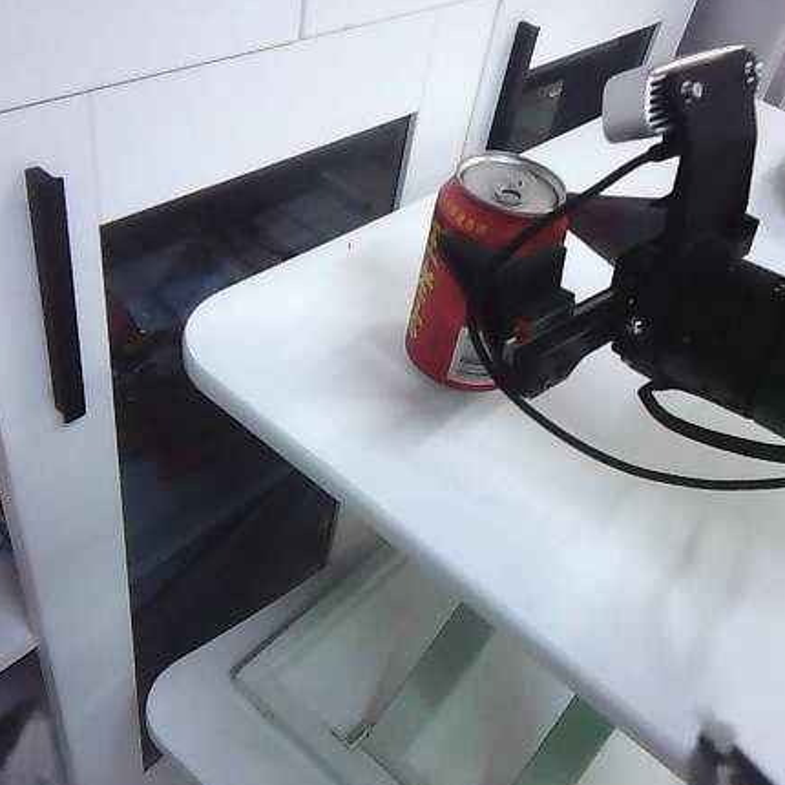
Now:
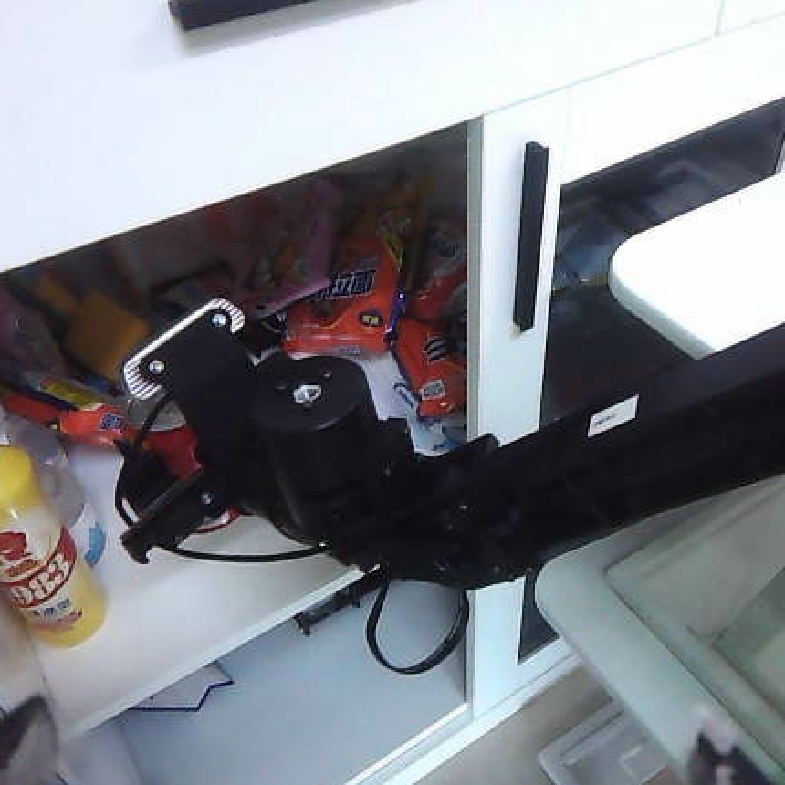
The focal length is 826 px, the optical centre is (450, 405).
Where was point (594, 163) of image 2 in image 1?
[156, 194]
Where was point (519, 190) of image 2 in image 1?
[27, 235]
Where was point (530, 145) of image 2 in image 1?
[32, 172]
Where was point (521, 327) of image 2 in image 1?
[66, 415]
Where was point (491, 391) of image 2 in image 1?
[37, 498]
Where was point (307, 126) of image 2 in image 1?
out of view
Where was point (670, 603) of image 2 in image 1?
[311, 702]
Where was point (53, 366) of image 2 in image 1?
out of view
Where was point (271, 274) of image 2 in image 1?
out of view
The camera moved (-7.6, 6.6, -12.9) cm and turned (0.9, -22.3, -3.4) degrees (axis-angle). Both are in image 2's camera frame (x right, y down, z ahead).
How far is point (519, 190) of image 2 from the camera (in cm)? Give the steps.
Same point in image 1: (27, 235)
Lens distortion: small
Corrected for the turn = (27, 235) rotated by (-0.9, 22.3, 3.4) degrees = (390, 253)
Parallax in x = 390 - 519 = -129 px
Pixels from centre = 390 - 450 = -60 px
Depth = (focal length * move right - pixels from centre * move ahead) / parallax = (826 * (-7.6) - (-60) * (-12.9)) / (-129) = (-6277.6 - 774) / (-129) = -7051.6 / (-129) = 54.7 cm
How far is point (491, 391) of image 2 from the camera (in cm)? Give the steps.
Same point in image 1: (37, 498)
Lens distortion: small
Corrected for the turn = (37, 498) rotated by (-0.9, 22.3, 3.4) degrees = (383, 488)
Parallax in x = 383 - 491 = -108 px
Pixels from centre = 383 - 450 = -67 px
Depth = (focal length * move right - pixels from centre * move ahead) / parallax = (826 * (-7.6) - (-67) * (-12.9)) / (-108) = (-6277.6 - 864.3) / (-108) = -7141.9 / (-108) = 66.1 cm
